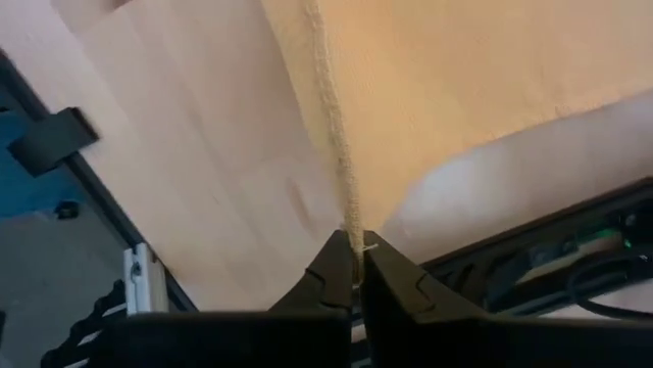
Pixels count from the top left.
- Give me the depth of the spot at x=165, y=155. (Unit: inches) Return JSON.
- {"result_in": 9.0}
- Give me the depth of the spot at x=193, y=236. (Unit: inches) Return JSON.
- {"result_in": 10.0}
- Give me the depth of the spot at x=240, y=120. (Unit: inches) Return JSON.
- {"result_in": 8.7}
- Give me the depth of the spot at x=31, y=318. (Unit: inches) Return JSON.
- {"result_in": 47.0}
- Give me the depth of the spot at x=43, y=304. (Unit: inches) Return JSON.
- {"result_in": 45.9}
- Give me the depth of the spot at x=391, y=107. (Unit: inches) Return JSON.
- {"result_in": 8.4}
